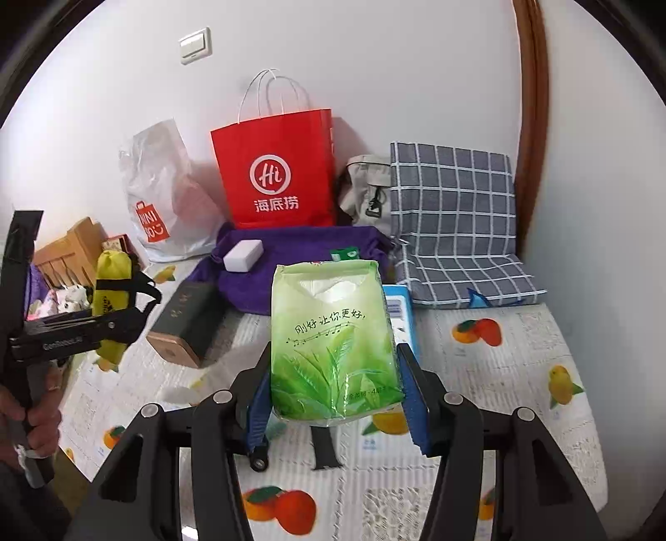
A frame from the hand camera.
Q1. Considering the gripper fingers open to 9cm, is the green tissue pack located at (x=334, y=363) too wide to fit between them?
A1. no

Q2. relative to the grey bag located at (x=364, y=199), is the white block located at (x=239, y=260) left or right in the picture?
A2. left

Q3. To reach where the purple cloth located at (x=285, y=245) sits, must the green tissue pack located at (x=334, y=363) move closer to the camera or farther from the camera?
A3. farther

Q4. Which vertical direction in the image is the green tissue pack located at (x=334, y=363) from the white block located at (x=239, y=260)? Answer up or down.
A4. down

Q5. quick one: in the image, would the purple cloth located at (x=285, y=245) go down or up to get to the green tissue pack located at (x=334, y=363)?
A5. down

